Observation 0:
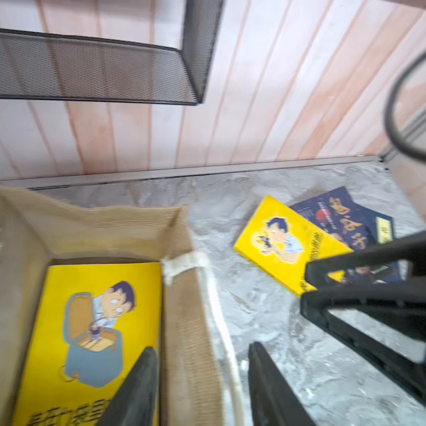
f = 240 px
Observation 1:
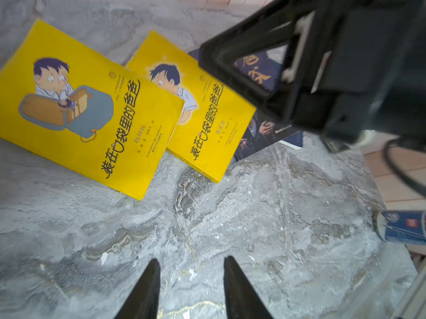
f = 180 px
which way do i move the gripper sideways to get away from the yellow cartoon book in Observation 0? Left
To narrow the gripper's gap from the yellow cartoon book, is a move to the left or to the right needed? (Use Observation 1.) Left
